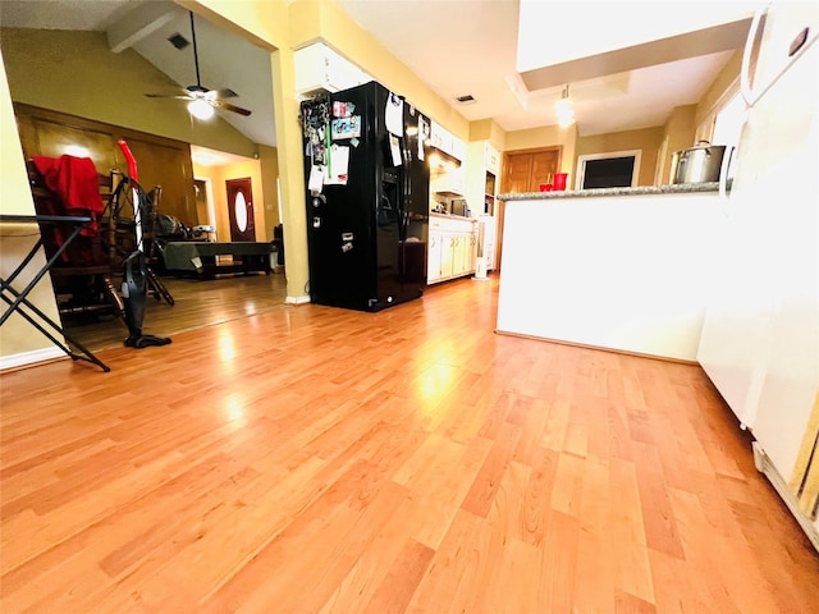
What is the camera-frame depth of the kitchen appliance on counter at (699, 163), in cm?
166.0
